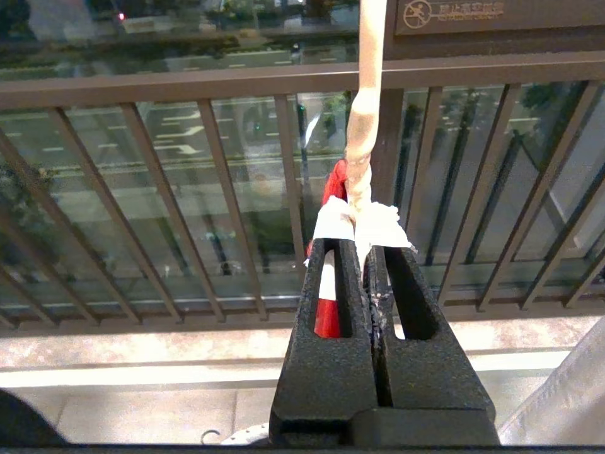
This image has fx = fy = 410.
Q: From this vantage point, how far off is the point at <166, 136>? Answer in centimeters.
A: 76.7cm
Q: Distance of the point at <589, 28> from camera < 30cm? Reply YES or NO.
A: NO
Q: How long would a straight line from the point at <154, 319> to the point at <517, 376> be? Answer in centimeters.
A: 114.7cm
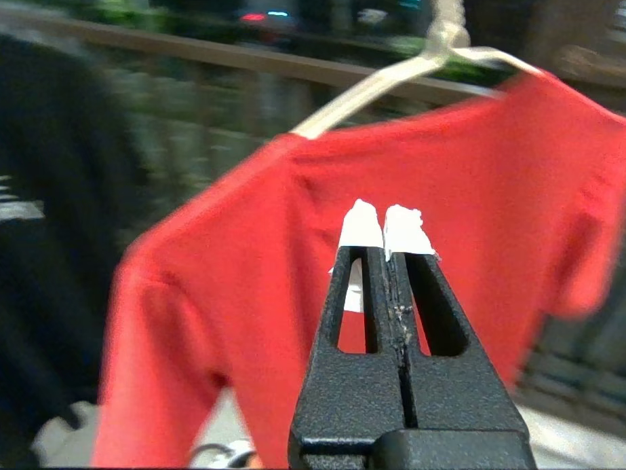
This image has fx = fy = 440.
Q: From this vantage point, how far off is the point at <585, 441>? Answer in centimeters.
A: 100.6cm
Q: Distance of the point at <610, 393> from camera < 50cm? Reply YES or NO.
A: NO
Q: How long would a straight line from the point at <585, 441> to the point at <239, 447> be? Answer in centimeters.
A: 83.7cm
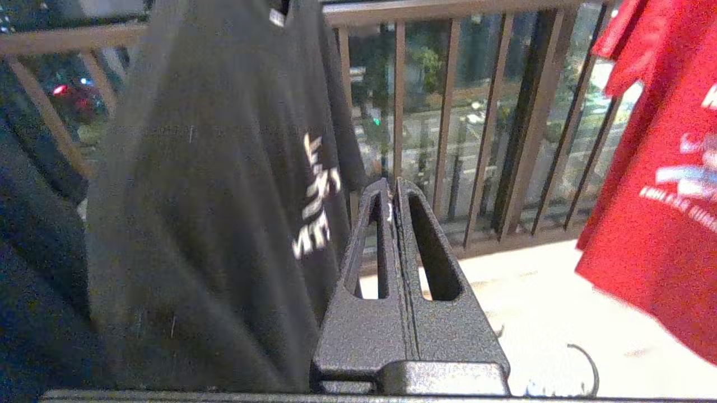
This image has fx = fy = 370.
Q: From this vantage point, how far off is the point at <587, 51>? Answer in centimeters.
A: 95.2cm
Q: Distance of the point at <487, 232> from camera < 300cm? Reply YES or NO.
A: YES
Q: How long would a straight line from the point at <487, 232> to the point at <519, 247> be? Answer in centimeters.
A: 11.7cm
